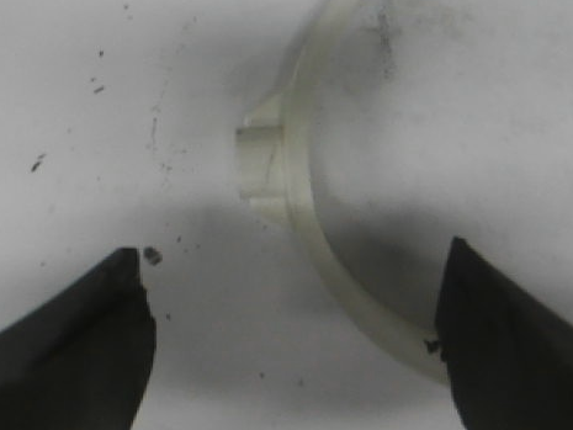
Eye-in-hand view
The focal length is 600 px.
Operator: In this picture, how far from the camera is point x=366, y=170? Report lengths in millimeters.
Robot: Its depth is about 161mm.
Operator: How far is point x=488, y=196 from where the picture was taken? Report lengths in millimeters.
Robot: About 163mm from the camera.
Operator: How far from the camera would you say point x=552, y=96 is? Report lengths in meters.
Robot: Approximately 0.159m.
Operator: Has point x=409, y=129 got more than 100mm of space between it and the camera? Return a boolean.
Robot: true
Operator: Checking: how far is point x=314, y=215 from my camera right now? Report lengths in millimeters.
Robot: 149mm or so.
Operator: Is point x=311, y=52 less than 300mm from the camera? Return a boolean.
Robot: true
